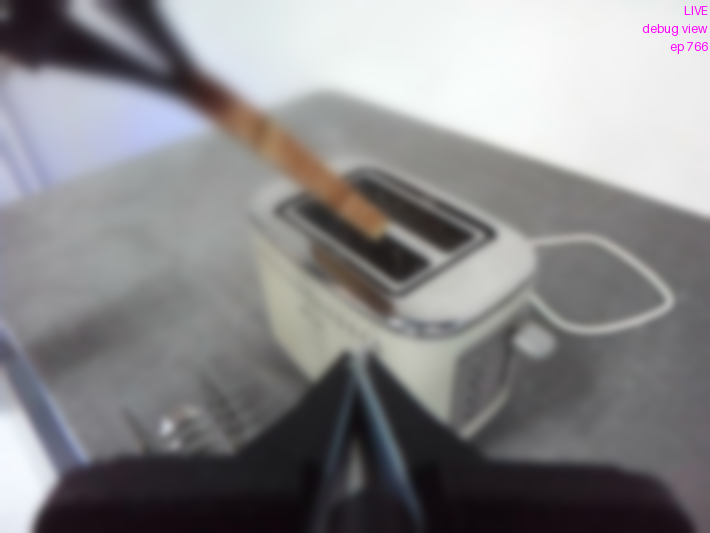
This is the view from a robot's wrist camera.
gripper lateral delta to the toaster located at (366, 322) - right by 3 mm
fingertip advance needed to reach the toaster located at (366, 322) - 197 mm
